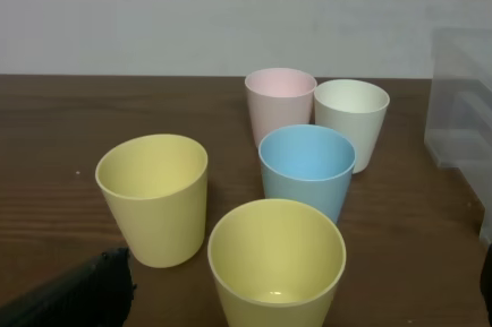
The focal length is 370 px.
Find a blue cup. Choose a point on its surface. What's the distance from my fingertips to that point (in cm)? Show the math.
Where the fingertips would meet: pixel (296, 264), depth ≈ 9.5 cm
Blue cup: pixel (305, 151), depth ≈ 32.1 cm
Ahead = object depth - fingertip depth = 32.1 - 9.5 = 22.6 cm
Right of the fingertips ≈ 0.5 cm
Down from the fingertips ≈ -1.9 cm
Straight-line distance = √(ahead² + right² + down²) = √(22.6² + 0.5² + (-1.9)²) = 22.7 cm
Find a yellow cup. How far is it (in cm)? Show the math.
Pixel: (152, 169)
Edge pixels: (151, 136), (151, 266)
Span in pixels = 266 - 136 = 130 px
True span ≈ 10.0 cm
Depth = focal length · true span / span in pixels = 370 · 10.0 / 130 = 28.5 cm
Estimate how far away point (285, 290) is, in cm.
26.5
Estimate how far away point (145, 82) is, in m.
0.57
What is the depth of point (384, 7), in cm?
55.1
